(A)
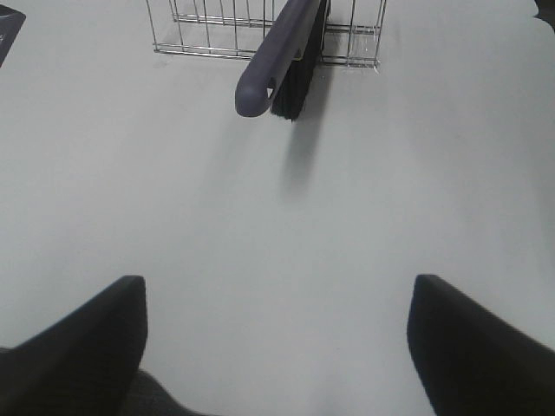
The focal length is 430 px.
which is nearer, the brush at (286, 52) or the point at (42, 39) The brush at (286, 52)
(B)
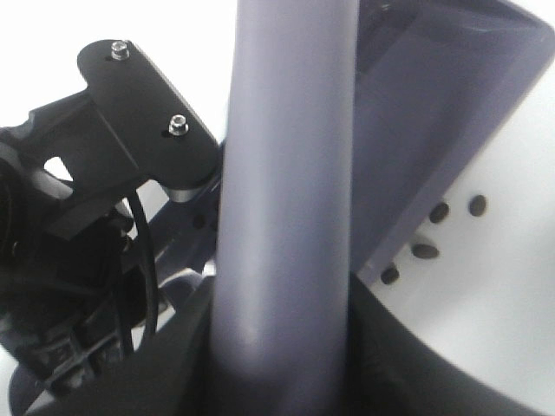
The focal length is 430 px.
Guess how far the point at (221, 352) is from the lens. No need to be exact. 9 cm
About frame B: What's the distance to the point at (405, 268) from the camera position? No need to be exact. 22 cm
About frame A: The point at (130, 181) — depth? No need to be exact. 44 cm
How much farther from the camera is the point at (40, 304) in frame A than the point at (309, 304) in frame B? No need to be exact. 27 cm
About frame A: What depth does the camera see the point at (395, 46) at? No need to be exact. 60 cm
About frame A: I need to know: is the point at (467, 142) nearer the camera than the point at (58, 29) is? Yes
